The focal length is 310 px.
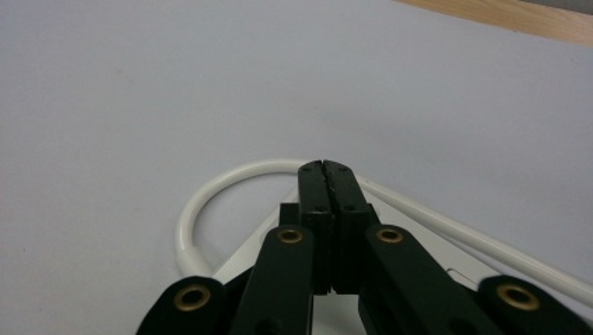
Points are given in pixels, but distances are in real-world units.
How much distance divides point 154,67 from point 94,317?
0.511 ft

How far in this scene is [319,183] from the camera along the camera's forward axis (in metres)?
0.092

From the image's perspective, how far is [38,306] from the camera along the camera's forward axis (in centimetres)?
12.0

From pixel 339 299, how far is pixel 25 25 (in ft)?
1.012

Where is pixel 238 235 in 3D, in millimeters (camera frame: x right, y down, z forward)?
(-26, 30, 136)

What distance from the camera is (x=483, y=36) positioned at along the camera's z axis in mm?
219

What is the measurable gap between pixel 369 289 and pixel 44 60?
0.863 ft

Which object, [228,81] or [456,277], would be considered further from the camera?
[228,81]

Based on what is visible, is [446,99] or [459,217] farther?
[446,99]

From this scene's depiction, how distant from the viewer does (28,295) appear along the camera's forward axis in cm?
12.2

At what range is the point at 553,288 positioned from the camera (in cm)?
12.1

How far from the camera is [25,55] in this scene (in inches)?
8.56

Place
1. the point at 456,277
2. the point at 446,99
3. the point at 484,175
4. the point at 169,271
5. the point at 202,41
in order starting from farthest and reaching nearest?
1. the point at 202,41
2. the point at 446,99
3. the point at 484,175
4. the point at 169,271
5. the point at 456,277

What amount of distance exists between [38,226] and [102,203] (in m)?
0.028

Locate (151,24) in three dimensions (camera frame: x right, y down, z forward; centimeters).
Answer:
(-11.3, -11.3, 23.8)

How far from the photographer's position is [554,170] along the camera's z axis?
15.2 centimetres

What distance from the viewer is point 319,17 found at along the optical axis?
238 millimetres

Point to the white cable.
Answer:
[209,191]
